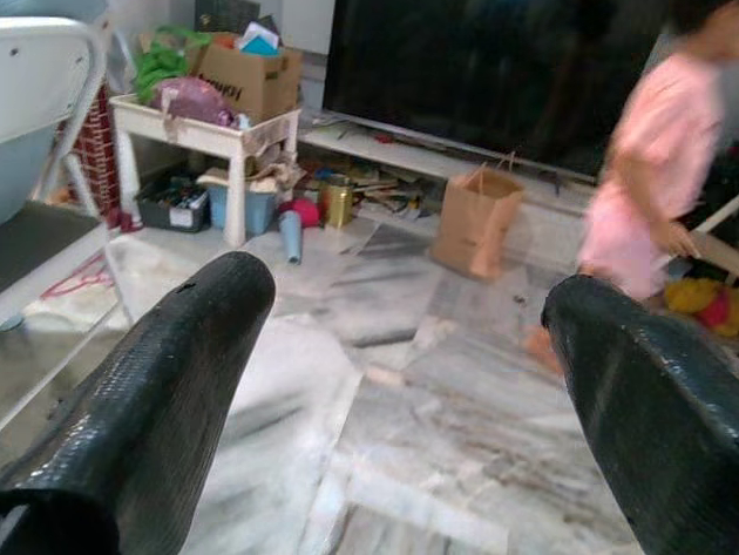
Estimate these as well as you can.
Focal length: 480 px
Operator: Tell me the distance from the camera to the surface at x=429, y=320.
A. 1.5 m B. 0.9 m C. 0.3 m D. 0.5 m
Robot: A.
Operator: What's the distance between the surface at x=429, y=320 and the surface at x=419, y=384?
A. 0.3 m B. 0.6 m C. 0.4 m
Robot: A.
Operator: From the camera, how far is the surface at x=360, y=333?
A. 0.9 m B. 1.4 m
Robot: B.
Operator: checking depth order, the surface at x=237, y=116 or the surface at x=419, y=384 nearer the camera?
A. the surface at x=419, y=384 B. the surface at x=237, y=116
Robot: A.
